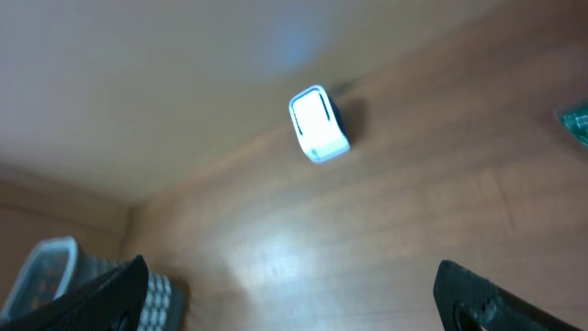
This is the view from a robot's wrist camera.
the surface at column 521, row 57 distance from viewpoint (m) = 0.476
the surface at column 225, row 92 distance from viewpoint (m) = 0.663
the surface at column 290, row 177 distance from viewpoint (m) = 0.676
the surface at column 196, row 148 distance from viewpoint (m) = 0.831
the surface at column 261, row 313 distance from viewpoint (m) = 0.577
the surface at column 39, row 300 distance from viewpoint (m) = 0.682
